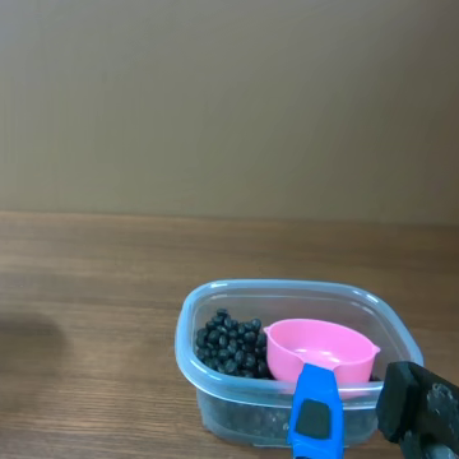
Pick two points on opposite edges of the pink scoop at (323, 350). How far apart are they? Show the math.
Real span ≈ 7.4 cm
Edge pixels: (267, 349), (376, 352)
Apparent span = √((376 - 267)² + (352 - 349)²) = 109 px
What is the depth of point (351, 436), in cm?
26.2
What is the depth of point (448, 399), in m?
0.075
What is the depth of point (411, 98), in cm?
55.5
